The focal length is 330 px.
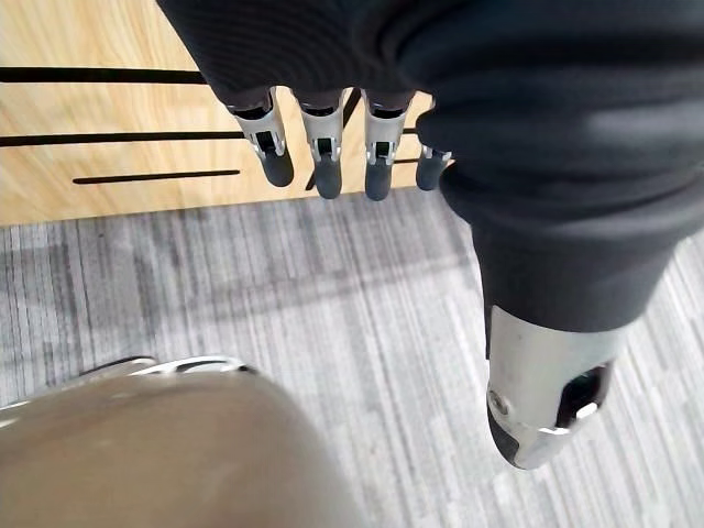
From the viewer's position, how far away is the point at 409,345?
72.0 cm

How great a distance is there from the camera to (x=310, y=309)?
662 mm

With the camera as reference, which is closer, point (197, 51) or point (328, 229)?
point (197, 51)

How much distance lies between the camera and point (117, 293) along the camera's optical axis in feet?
1.777

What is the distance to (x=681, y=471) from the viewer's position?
90.7 centimetres

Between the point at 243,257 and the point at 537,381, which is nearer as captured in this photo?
the point at 537,381

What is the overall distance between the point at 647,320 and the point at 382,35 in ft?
4.176

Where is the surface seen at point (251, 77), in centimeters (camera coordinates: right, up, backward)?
(-2.9, 5.1, -8.6)

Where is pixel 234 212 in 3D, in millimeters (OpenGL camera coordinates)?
(-253, 122, -656)

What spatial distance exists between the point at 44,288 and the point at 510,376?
667mm

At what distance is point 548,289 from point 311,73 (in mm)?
74

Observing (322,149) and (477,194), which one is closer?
(477,194)

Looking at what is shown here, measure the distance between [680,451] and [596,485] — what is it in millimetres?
352

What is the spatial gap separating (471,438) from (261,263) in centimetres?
56.8

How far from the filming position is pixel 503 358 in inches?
3.50

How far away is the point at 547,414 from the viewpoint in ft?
0.294

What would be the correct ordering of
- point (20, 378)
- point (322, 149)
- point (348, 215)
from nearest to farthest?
1. point (322, 149)
2. point (20, 378)
3. point (348, 215)

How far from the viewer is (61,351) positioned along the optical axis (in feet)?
1.612

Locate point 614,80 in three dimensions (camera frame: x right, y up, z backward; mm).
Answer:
(34, 26, -45)

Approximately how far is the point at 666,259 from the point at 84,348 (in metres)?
0.660

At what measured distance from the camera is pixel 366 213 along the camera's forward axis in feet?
2.547

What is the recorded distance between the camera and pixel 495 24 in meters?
0.047

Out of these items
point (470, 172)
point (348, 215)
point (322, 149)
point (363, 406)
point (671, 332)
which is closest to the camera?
point (470, 172)
